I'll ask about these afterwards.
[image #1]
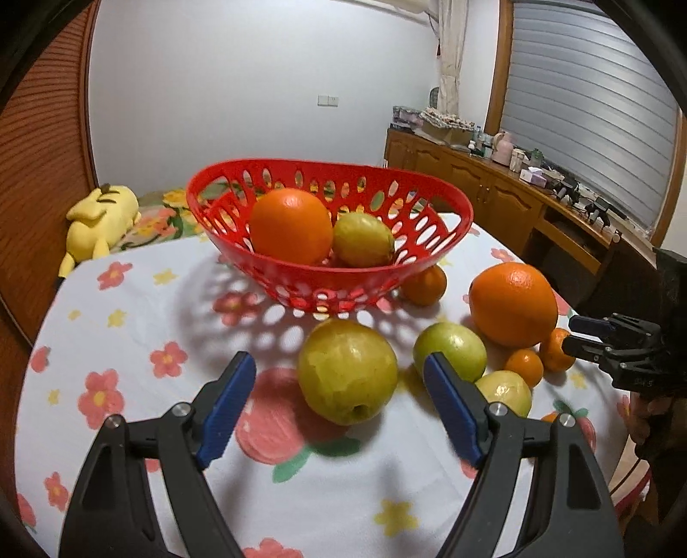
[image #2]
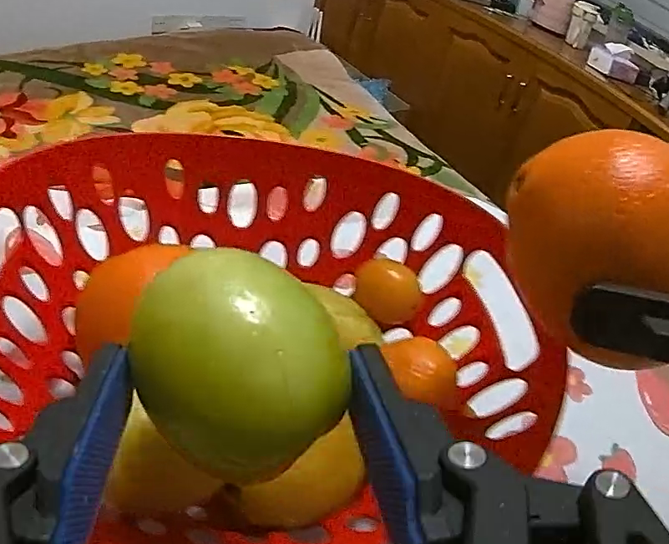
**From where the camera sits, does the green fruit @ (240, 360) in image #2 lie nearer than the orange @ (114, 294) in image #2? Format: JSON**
{"result": true}

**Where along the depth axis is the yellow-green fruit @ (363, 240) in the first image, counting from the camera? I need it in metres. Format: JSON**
{"result_m": 0.258}

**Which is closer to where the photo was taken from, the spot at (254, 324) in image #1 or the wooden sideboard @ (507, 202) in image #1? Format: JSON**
{"result": "spot at (254, 324) in image #1"}

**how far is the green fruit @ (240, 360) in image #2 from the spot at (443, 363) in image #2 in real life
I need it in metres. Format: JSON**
{"result_m": 0.140}

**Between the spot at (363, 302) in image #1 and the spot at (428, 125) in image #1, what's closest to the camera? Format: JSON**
{"result": "spot at (363, 302) in image #1"}

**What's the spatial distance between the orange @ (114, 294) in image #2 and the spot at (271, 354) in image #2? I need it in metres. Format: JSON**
{"result_m": 0.115}

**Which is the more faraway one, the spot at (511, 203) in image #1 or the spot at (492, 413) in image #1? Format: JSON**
{"result": "spot at (511, 203) in image #1"}

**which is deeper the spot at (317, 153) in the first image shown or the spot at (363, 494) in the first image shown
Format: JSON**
{"result": "spot at (317, 153) in the first image shown"}

